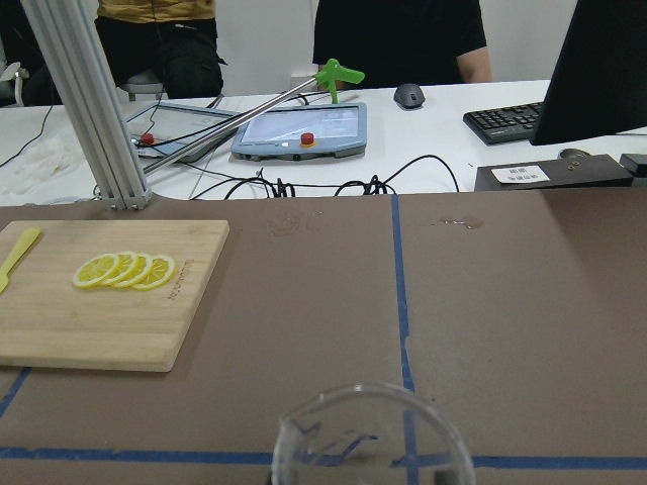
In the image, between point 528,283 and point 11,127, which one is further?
point 11,127

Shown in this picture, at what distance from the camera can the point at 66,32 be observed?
549 mm

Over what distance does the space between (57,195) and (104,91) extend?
47.9 cm

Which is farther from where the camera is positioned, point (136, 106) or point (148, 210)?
point (136, 106)

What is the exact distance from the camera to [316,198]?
2.290 feet

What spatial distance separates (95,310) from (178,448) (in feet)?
0.660

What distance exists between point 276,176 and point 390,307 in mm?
513

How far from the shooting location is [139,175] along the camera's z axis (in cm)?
67.8

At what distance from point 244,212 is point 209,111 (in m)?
0.586

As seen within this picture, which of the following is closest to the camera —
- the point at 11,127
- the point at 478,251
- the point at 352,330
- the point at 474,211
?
the point at 352,330

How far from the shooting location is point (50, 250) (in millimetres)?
620

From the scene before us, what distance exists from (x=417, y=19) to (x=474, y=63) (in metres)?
0.202

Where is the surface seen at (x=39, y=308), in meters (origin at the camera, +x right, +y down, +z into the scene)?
(-0.326, 0.078, 0.533)

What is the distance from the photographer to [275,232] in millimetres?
640

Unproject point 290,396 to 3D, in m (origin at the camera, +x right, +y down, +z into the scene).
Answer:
(-0.032, 0.147, 0.440)

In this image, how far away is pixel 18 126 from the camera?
1273 millimetres

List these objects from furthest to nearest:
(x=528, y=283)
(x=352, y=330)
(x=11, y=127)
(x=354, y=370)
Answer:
(x=11, y=127), (x=528, y=283), (x=352, y=330), (x=354, y=370)

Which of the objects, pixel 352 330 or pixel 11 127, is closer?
pixel 352 330

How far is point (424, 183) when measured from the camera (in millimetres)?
897

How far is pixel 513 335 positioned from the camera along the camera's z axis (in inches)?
18.76

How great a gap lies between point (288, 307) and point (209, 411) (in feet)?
0.470

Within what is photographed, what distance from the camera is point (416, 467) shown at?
354 millimetres

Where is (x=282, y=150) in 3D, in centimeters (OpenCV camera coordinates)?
(-8.9, -19.3, 98.9)
